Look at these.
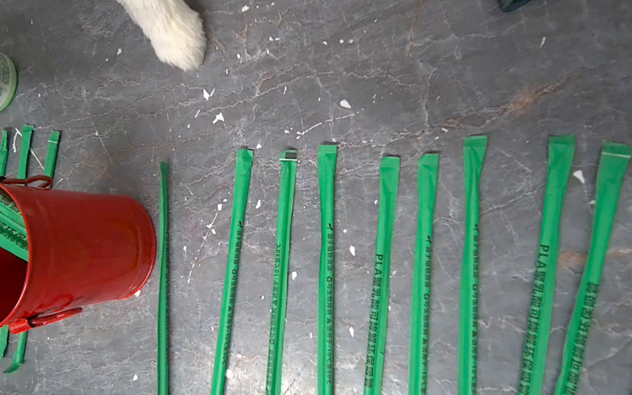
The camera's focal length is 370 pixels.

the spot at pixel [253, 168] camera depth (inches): 12
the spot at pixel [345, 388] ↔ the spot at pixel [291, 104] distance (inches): 8
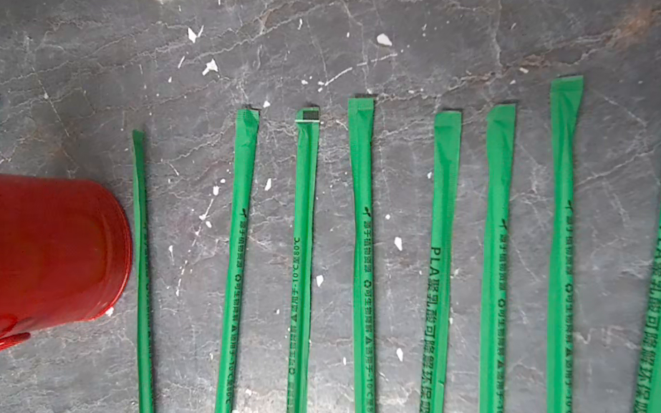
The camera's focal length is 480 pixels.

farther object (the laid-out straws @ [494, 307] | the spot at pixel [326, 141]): spot at pixel [326, 141]
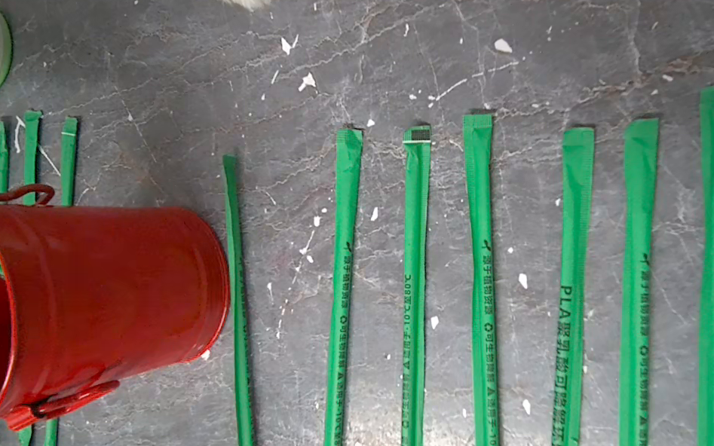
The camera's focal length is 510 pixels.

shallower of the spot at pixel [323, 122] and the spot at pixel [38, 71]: spot at pixel [323, 122]
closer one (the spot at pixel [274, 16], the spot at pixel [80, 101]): spot at pixel [274, 16]
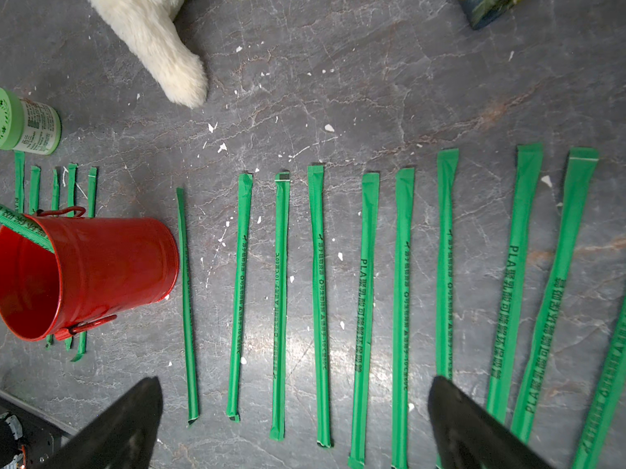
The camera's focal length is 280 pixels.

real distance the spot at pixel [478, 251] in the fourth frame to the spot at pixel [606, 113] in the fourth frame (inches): 4
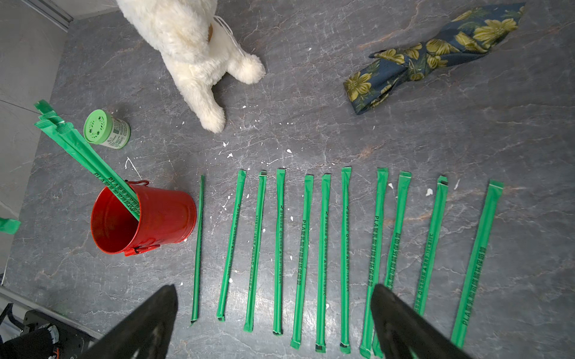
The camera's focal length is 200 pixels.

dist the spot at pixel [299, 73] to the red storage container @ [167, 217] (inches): 12
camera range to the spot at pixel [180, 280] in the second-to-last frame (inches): 12
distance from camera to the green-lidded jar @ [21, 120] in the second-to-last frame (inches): 12
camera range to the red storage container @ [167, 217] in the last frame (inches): 12
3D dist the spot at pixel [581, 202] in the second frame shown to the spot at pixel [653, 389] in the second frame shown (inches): 3
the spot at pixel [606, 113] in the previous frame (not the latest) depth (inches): 7
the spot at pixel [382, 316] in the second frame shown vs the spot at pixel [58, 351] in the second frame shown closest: spot at pixel [382, 316] in the second frame shown
